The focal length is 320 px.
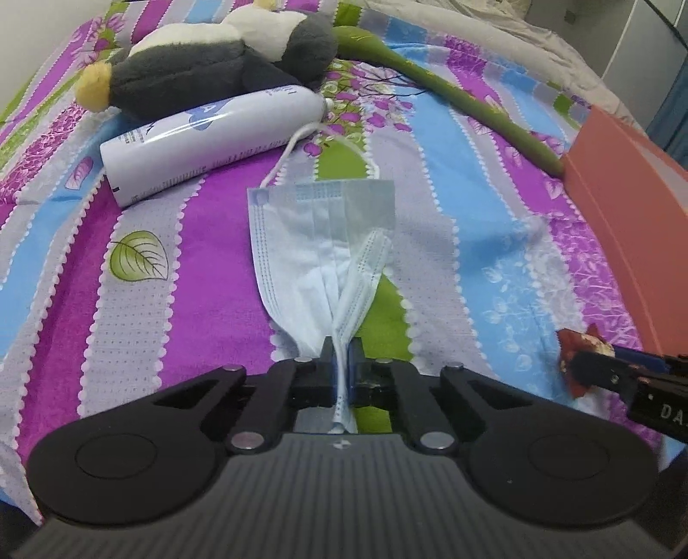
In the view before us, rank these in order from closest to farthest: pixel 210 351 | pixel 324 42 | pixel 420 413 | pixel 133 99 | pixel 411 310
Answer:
pixel 420 413, pixel 210 351, pixel 411 310, pixel 133 99, pixel 324 42

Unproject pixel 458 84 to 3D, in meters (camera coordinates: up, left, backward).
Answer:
(0.304, -0.189, -0.442)

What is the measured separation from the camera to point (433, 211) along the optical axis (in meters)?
0.261

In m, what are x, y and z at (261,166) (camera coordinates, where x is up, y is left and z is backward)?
(0.094, 0.074, -0.276)

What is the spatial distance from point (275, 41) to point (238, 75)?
0.190 ft

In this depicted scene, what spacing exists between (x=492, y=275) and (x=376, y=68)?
0.365 metres

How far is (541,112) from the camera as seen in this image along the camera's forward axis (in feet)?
1.541

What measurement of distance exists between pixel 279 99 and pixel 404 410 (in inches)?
10.98

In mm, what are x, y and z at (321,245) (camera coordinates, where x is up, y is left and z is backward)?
(15, 13, -195)

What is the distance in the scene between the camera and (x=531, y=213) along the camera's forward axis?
0.292 metres

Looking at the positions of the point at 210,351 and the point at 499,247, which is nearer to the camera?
the point at 210,351

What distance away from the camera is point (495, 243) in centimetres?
24.1

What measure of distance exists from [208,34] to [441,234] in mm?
305

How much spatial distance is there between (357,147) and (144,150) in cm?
19.7

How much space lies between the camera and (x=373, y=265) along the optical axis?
0.191 meters

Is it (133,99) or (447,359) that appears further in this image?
(133,99)

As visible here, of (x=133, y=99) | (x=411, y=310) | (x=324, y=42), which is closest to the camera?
(x=411, y=310)

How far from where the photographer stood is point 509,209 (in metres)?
0.279

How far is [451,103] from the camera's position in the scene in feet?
1.330

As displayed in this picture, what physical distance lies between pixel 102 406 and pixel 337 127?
1.067ft

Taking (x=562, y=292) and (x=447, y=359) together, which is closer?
(x=447, y=359)

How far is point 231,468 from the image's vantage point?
49 millimetres

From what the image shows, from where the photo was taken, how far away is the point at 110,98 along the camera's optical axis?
0.659ft
